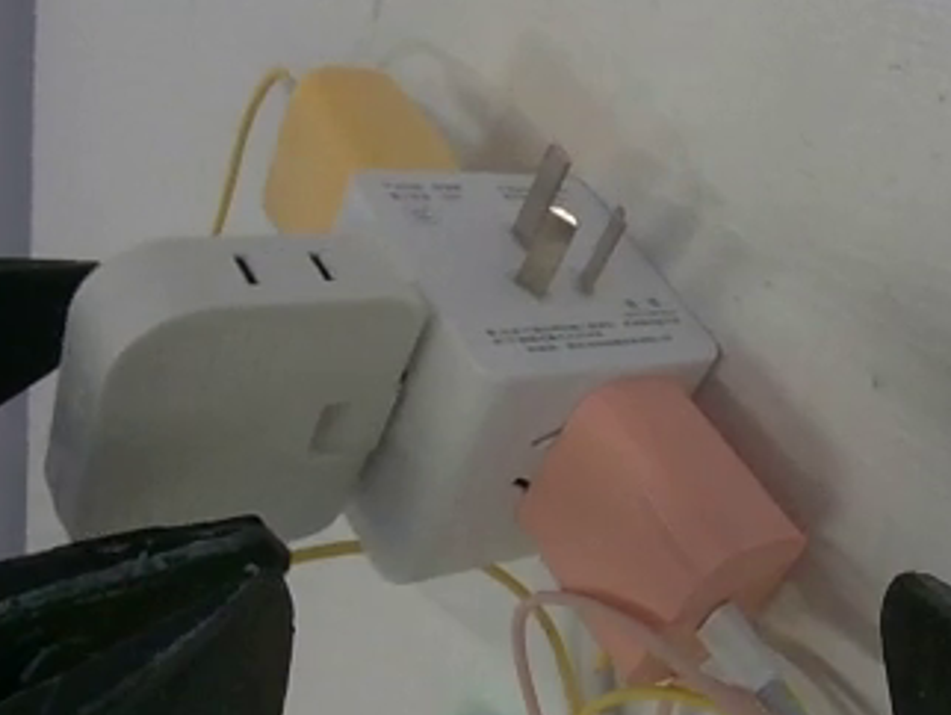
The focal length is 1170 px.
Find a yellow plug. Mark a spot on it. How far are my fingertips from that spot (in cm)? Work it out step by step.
Where the fingertips would meet: at (585, 599), depth ≈ 14.9 cm
Yellow plug: at (352, 122), depth ≈ 24.8 cm
Ahead = object depth - fingertip depth = 24.8 - 14.9 = 9.9 cm
Right of the fingertips ≈ -5.1 cm
Down from the fingertips ≈ -9.0 cm
Straight-line distance = √(ahead² + right² + down²) = √(9.9² + (-5.1)² + (-9.0)²) = 14.3 cm
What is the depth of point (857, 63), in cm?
19.9
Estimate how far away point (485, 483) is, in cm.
21.4
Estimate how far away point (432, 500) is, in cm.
21.2
